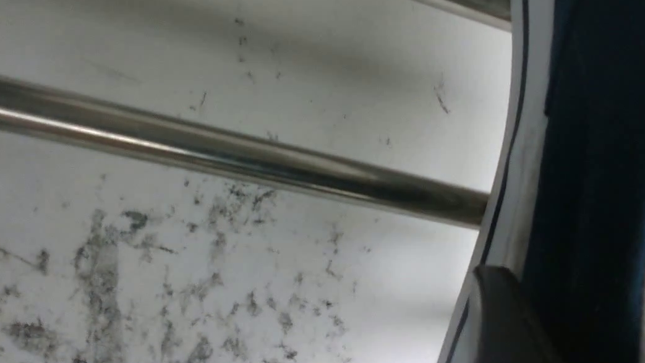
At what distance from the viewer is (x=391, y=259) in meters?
0.221

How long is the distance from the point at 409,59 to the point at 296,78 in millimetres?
50

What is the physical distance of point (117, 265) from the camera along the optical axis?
191 millimetres

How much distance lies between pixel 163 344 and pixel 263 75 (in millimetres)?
102

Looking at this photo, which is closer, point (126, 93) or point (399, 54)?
point (126, 93)

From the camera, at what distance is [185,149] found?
132 mm

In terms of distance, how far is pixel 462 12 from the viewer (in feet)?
0.653

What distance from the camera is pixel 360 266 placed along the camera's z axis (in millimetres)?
217

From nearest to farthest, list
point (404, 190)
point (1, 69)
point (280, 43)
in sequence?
point (404, 190), point (1, 69), point (280, 43)

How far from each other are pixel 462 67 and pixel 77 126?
0.164 m

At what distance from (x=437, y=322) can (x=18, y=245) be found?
15.3 centimetres

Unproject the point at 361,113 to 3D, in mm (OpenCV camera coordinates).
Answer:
(16, -27, 222)

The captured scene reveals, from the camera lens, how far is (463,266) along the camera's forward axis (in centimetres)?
23.0

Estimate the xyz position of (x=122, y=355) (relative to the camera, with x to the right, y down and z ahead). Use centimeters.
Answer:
(-6.6, 5.8, 18.9)

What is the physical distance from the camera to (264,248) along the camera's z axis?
20.6 centimetres

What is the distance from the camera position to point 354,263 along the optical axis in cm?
21.6

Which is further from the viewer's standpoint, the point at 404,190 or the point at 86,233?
the point at 86,233

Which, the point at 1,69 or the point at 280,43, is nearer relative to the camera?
the point at 1,69

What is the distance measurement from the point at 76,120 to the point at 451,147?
153 mm

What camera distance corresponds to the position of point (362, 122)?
8.74 inches

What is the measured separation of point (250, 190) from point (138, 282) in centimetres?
4.9

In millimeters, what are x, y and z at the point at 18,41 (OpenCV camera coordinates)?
(-100, -46, 188)

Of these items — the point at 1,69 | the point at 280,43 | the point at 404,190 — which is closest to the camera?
the point at 404,190
